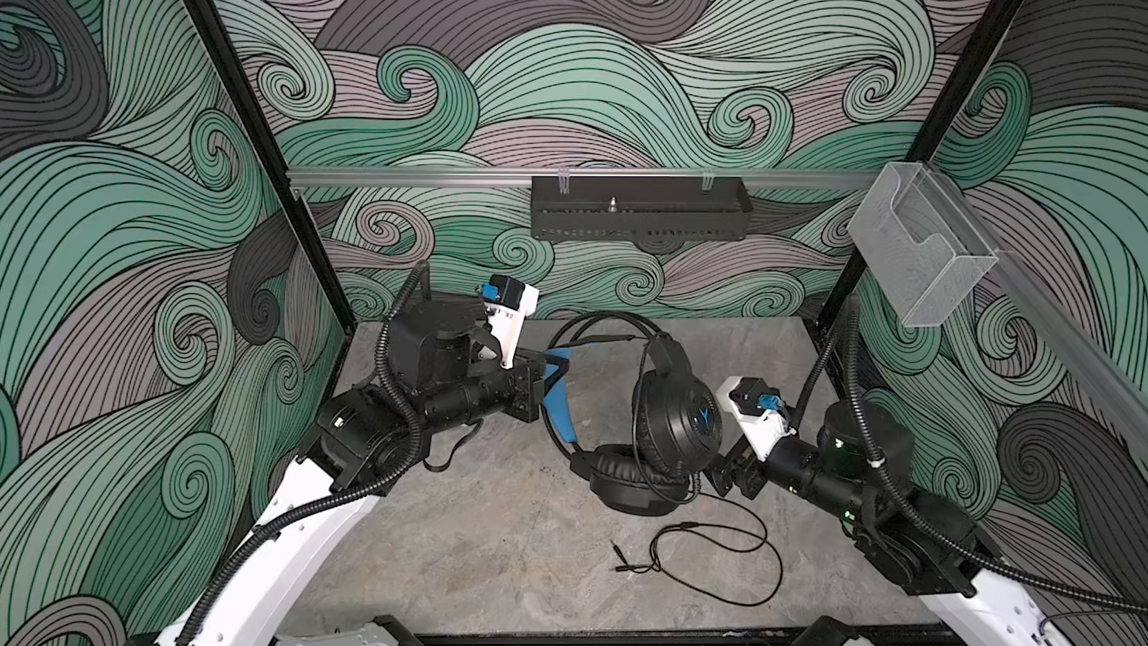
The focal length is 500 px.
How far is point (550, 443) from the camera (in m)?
1.025
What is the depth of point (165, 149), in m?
0.711
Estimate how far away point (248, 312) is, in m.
0.900
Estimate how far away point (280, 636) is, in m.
0.496
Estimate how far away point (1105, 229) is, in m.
0.635
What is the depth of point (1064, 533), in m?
0.689
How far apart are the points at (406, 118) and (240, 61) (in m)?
0.269
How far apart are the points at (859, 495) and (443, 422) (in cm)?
40.3
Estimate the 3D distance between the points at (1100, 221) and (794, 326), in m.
0.635
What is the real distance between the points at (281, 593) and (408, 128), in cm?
82.3
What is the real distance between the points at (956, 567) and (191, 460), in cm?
96.0
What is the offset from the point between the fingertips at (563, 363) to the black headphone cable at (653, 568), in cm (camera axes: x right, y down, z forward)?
15.3, 34.9, 24.8
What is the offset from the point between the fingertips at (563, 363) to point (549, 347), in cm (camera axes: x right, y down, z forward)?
-1.6, -1.9, -2.6
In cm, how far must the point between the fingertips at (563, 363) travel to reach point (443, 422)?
18.4
